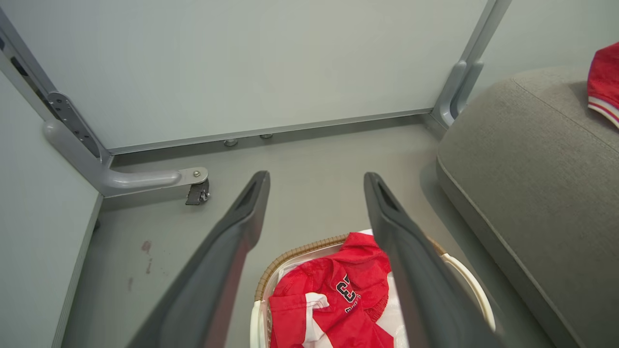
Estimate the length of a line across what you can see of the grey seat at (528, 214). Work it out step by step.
True size ~ 42.5 cm
Endpoints: (528, 71), (528, 306)
Size in the image = 306 - 71 = 235 px
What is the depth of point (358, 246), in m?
0.340
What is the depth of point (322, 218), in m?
0.555
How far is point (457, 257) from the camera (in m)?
0.512
